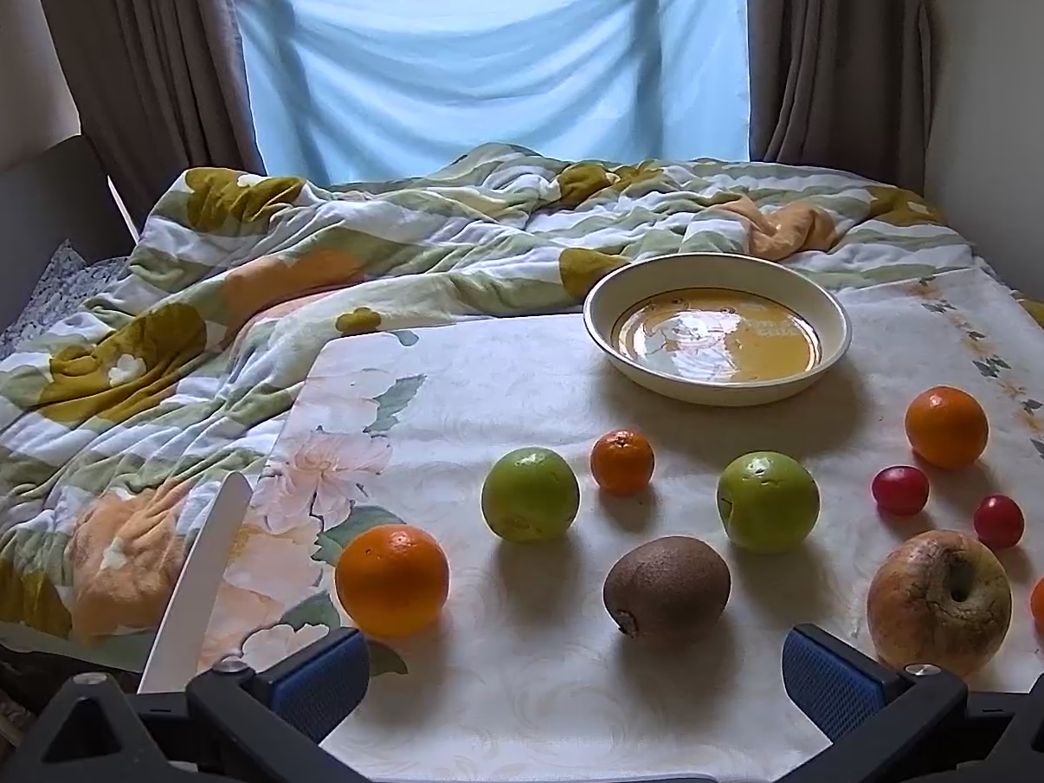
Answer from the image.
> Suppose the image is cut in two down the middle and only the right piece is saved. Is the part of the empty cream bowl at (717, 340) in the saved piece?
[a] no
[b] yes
b
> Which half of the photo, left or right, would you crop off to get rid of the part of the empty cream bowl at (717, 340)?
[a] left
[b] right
b
